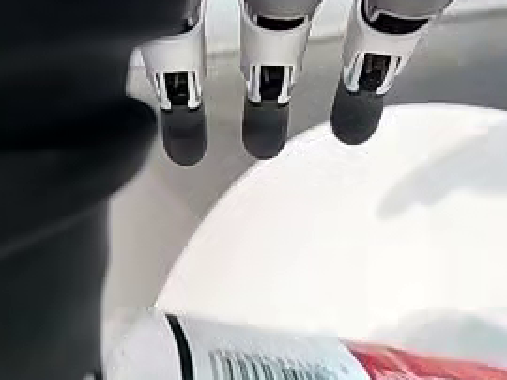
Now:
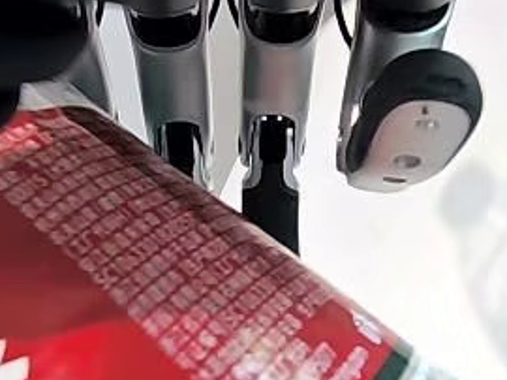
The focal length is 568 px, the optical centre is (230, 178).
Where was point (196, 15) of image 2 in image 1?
on the gripper
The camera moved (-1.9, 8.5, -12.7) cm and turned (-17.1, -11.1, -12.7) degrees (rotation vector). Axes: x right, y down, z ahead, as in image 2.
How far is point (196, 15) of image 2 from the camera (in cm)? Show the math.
In image 1: it moves with the camera, so can't triangulate
Estimated depth ≈ 11.5 cm
